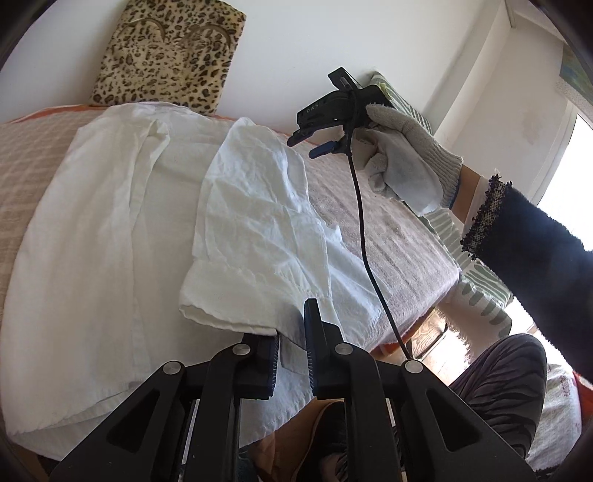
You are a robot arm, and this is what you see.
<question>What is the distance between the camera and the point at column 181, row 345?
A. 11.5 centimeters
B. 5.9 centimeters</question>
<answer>A</answer>
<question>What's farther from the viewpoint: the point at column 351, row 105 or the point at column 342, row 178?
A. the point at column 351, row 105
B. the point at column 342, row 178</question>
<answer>B</answer>
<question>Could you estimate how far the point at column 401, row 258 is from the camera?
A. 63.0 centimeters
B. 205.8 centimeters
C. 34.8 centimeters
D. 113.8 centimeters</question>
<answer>C</answer>
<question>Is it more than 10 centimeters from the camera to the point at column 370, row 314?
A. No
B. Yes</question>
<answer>B</answer>
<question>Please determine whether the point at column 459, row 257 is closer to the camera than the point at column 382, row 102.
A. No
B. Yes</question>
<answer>A</answer>
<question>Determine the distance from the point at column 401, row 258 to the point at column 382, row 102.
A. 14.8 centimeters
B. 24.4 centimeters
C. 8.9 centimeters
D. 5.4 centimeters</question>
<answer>B</answer>
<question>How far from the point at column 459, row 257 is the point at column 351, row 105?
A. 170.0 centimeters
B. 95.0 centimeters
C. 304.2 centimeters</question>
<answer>B</answer>
